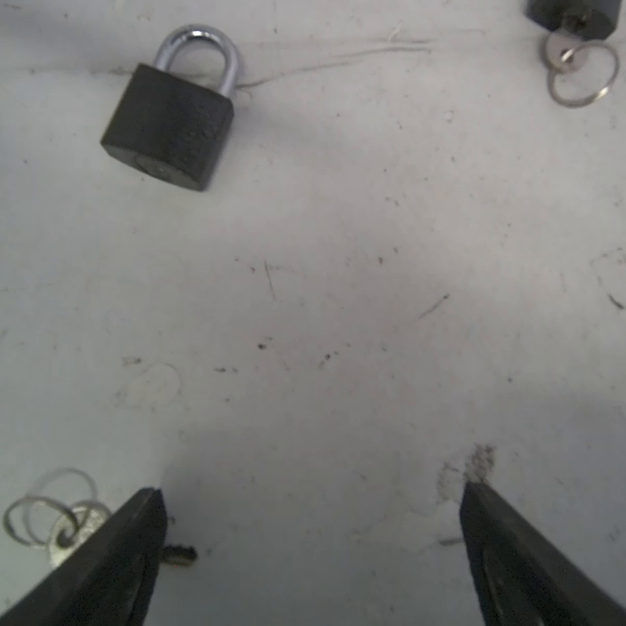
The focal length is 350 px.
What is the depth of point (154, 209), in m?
0.114
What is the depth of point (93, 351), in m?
0.105
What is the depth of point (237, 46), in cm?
12.6
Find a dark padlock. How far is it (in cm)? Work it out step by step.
Pixel: (168, 127)
Edge pixels: (131, 79), (231, 122)
Apparent size = √((231 − 131)² + (122 − 79)²) = 109 px
Actual size ≈ 3.2 cm
Depth = focal length × actual size ÷ apparent size = 350 × 3.2 ÷ 109 = 10.3 cm
